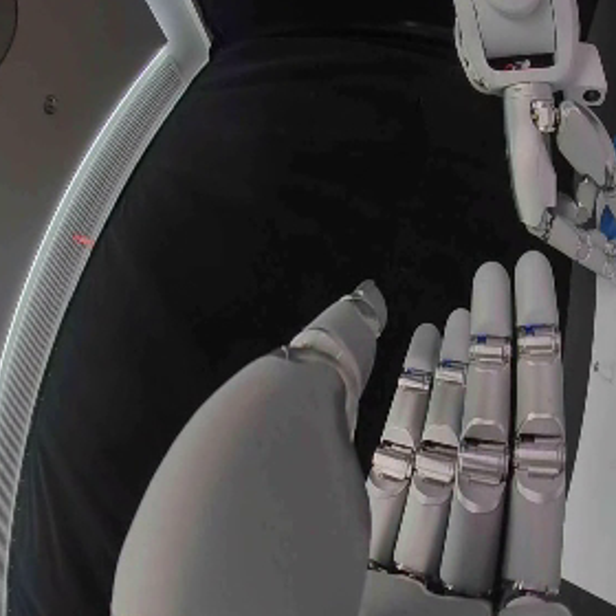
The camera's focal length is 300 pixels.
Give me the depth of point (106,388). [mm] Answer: About 762 mm.
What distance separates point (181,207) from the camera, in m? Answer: About 0.957 m.
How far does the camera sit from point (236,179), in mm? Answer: About 921 mm.
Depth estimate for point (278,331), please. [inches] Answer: About 26.3 in.
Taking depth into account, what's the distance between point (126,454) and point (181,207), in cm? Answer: About 63.4 cm.
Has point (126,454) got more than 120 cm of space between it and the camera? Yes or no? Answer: No.
